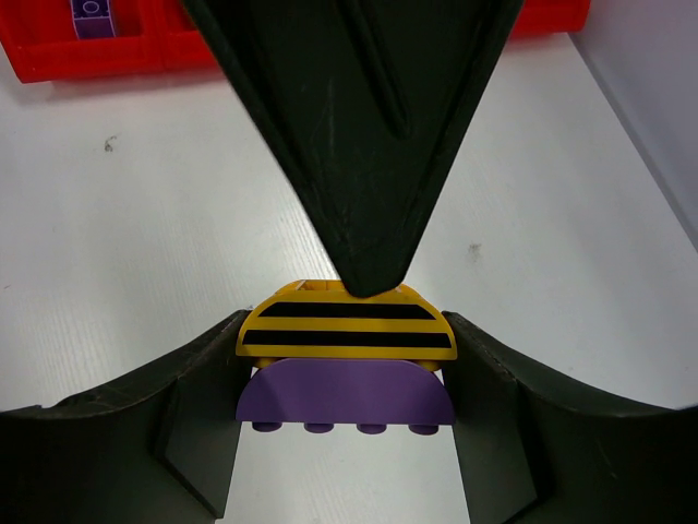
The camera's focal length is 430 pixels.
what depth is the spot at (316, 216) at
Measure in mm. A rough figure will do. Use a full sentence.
The depth of the spot at (316, 216) is 86 millimeters.

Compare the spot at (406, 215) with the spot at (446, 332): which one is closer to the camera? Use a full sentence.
Between the spot at (446, 332) and the spot at (406, 215), the nearer to the camera turns out to be the spot at (406, 215).

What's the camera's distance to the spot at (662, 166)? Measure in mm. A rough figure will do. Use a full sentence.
The depth of the spot at (662, 166) is 510 millimeters.

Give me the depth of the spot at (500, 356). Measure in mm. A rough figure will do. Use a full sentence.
The image puts the spot at (500, 356) at a depth of 99 millimeters.

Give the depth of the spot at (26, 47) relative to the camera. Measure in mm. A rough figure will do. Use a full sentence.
In camera coordinates, the spot at (26, 47) has a depth of 356 millimeters.

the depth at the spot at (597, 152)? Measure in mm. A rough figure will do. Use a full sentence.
The camera is separated from the spot at (597, 152) by 491 millimeters.

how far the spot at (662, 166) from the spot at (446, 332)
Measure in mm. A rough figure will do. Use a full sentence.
The straight-line distance between the spot at (662, 166) and the spot at (446, 332) is 541 millimeters.

